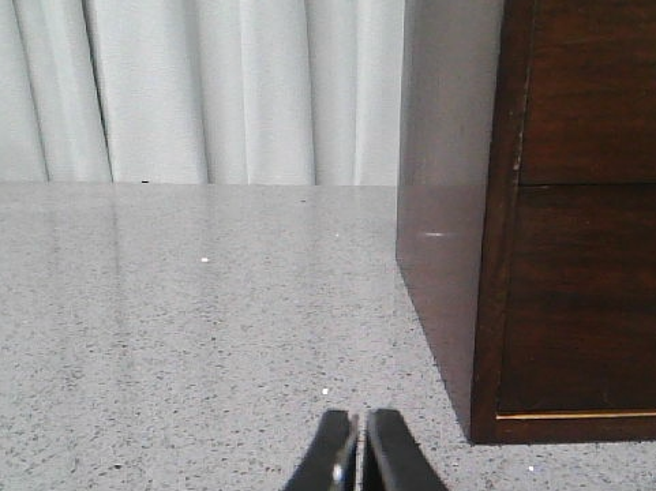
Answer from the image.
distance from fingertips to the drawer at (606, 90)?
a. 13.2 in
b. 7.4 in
b
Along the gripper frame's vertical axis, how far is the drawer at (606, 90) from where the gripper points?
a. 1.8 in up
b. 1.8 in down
a
